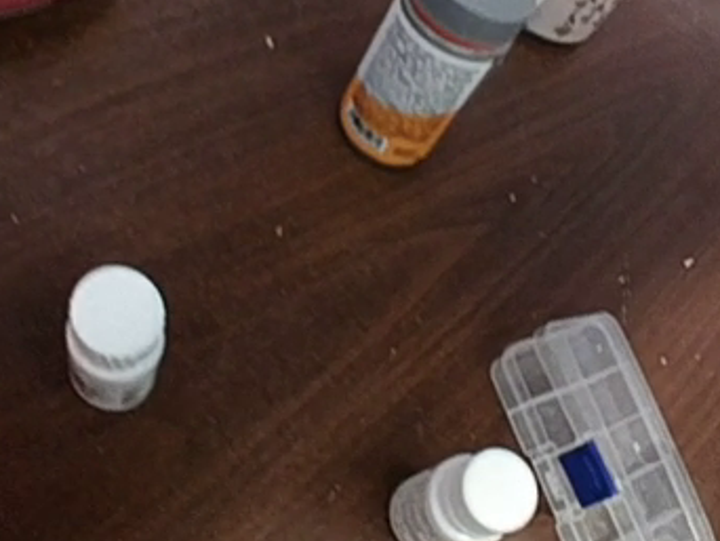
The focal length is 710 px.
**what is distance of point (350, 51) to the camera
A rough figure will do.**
37 centimetres.

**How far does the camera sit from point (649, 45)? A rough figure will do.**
49 centimetres.

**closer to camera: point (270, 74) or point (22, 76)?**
Point (22, 76).

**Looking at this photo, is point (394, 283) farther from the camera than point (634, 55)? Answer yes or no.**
No.

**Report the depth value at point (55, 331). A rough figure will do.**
25 centimetres.

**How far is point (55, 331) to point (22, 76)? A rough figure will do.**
13 centimetres.

